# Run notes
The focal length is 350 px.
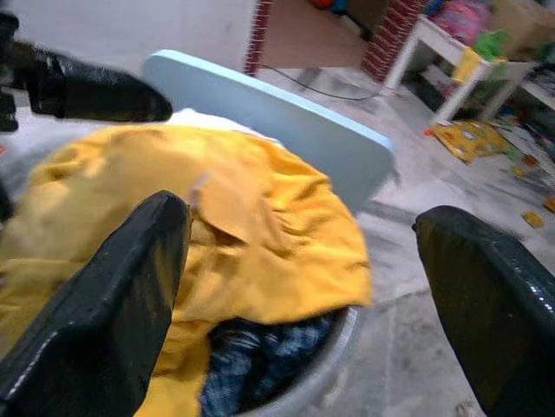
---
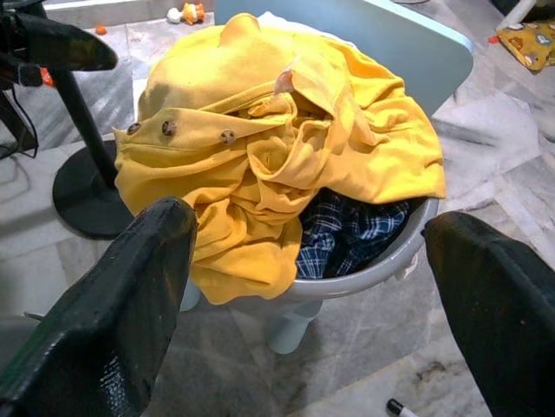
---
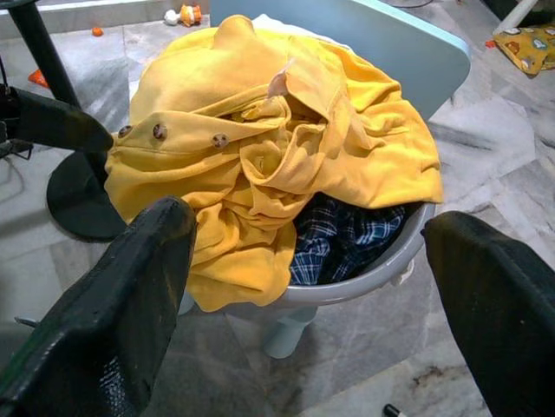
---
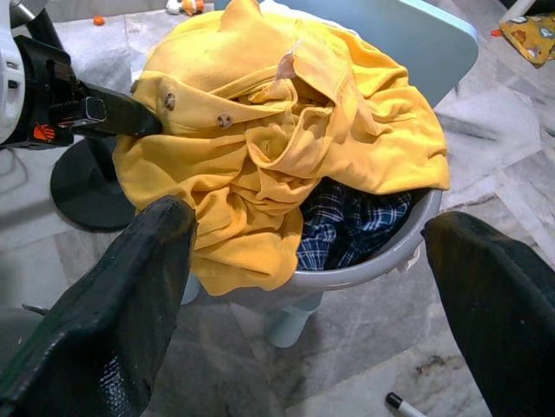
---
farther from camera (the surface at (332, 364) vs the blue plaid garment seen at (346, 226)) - The surface at (332, 364)
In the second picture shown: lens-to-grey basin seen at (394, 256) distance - 361 mm
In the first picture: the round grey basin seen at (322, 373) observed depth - 317 mm
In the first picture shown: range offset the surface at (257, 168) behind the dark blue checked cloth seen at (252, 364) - 83 mm
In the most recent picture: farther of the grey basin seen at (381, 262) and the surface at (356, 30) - The surface at (356, 30)
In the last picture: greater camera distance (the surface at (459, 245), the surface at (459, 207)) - The surface at (459, 207)
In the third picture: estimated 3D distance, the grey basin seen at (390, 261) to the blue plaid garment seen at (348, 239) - 47 mm
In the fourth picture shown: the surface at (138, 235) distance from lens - 75 mm
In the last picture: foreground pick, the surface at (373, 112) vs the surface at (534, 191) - The surface at (373, 112)
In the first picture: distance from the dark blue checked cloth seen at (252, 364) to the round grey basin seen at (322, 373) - 63 mm
